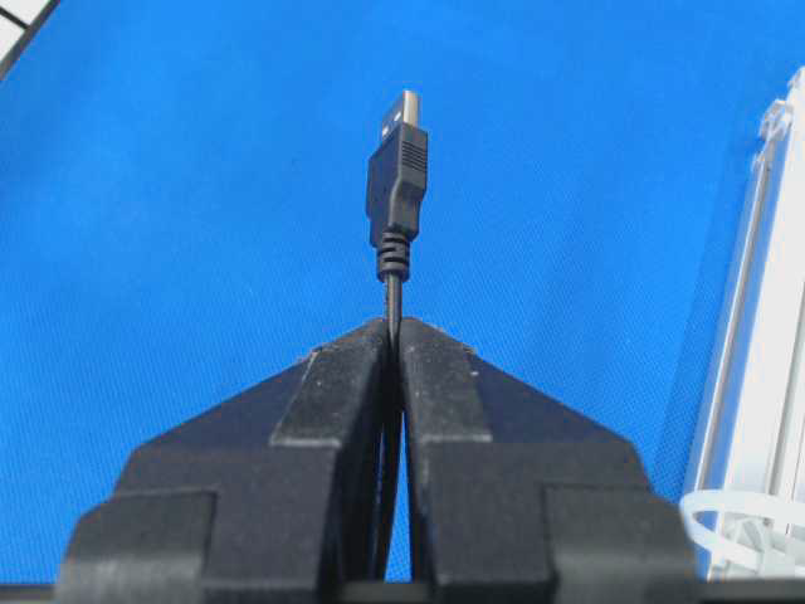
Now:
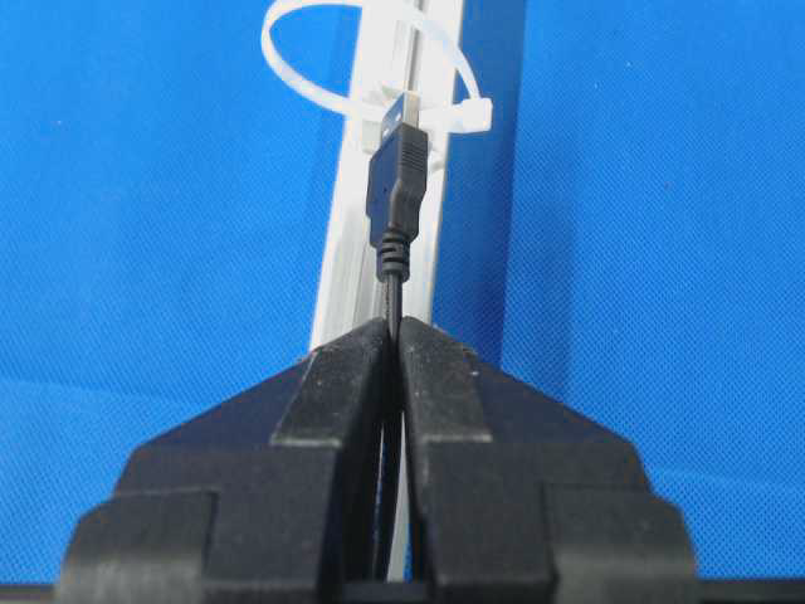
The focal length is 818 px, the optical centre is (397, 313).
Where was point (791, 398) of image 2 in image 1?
out of view
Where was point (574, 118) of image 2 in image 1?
out of view
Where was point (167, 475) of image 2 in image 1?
on the gripper
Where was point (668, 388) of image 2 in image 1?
out of view
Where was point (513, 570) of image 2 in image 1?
on the gripper
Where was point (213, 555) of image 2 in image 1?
on the gripper
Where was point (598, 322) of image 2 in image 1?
out of view
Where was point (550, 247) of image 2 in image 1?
out of view
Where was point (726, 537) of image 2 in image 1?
out of view
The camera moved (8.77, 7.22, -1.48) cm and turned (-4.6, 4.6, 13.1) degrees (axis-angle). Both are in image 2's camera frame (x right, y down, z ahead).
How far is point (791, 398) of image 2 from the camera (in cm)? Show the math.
In image 1: out of view, so can't triangulate
Estimated depth ≈ 22.1 cm
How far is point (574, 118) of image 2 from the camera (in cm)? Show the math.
In image 1: out of view, so can't triangulate
Estimated depth ≈ 25.3 cm
